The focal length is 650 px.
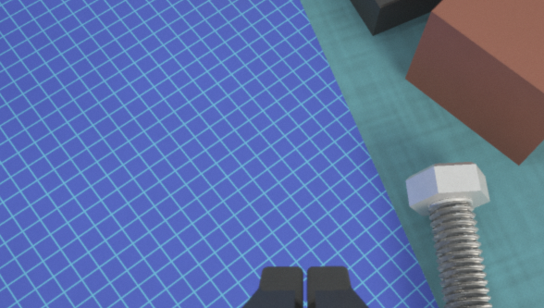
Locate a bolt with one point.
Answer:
(458, 249)

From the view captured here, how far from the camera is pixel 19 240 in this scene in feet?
0.941

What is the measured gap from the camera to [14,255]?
0.284 m

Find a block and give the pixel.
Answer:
[515, 49]

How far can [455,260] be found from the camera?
0.260 metres

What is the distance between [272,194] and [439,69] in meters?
0.095

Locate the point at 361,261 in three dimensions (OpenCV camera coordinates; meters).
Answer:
(0.039, 0.047, 0.284)

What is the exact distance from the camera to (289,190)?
29.6 cm

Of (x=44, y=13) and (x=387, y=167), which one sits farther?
(x=44, y=13)

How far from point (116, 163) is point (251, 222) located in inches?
2.67

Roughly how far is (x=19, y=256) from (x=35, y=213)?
2.0 centimetres

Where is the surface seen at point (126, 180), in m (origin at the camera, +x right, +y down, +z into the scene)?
(-0.065, 0.012, 0.298)

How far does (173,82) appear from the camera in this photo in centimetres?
31.8

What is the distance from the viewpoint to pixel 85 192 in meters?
0.295

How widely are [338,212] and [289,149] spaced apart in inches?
1.49

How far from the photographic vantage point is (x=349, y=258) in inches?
11.18

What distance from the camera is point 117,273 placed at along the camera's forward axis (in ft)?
0.923
